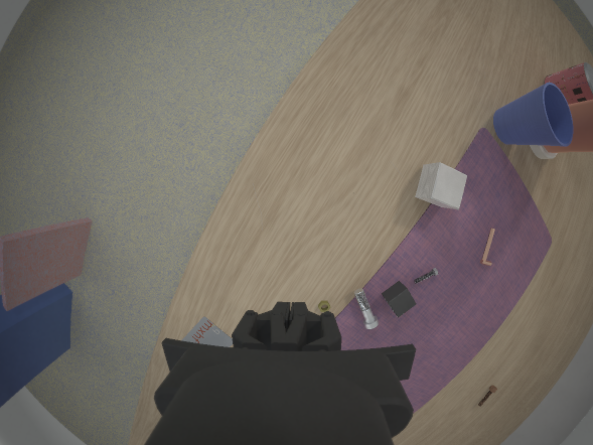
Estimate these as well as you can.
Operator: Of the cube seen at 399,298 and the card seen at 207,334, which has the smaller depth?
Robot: Between the card seen at 207,334 and the cube seen at 399,298, the nearer to the camera turns out to be the cube.
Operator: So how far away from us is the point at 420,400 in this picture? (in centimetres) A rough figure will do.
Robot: The point at 420,400 lies at roughly 31 cm from the camera.
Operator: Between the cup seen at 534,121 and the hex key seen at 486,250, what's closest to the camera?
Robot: In the comparison between the cup seen at 534,121 and the hex key seen at 486,250, the closer to the camera is the cup.
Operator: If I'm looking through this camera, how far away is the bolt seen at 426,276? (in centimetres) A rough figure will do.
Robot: The depth of the bolt seen at 426,276 is 27 cm.
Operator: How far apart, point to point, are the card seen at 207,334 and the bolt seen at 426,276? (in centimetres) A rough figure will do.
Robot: The Euclidean distance from the card seen at 207,334 to the bolt seen at 426,276 measures 30 cm.
